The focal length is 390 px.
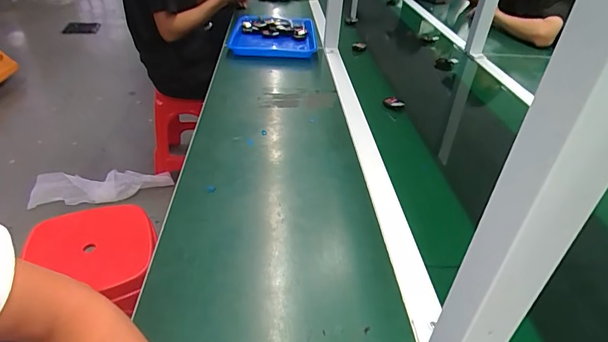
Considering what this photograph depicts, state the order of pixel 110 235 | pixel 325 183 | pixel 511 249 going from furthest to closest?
pixel 110 235 > pixel 325 183 > pixel 511 249

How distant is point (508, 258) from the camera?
10.33 inches

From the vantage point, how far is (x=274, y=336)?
0.406 metres

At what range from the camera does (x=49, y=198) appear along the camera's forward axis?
1525 millimetres

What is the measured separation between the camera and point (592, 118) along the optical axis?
7.96 inches

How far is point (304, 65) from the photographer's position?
1.026 m

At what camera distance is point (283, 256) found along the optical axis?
1.616 ft

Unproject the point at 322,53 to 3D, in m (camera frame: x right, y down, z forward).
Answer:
(0.050, -0.326, 1.091)

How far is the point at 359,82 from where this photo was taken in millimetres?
1264

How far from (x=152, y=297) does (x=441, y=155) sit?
1.132 metres

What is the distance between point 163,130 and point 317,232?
1.205 metres

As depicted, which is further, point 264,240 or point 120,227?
point 120,227

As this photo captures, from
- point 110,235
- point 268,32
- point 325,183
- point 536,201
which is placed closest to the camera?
point 536,201

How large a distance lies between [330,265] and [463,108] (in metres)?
1.030

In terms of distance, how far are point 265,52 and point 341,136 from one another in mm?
427

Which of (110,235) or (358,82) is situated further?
(358,82)

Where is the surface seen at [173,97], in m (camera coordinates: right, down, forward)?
(-0.491, -0.277, 1.474)

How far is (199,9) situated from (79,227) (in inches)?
29.62

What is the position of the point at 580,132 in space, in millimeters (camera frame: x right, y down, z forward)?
(144, -20, 207)

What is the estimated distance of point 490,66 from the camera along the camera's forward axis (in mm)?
1193

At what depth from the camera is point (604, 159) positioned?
8.56 inches

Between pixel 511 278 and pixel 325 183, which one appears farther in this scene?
pixel 325 183

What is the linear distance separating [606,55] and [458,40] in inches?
66.40
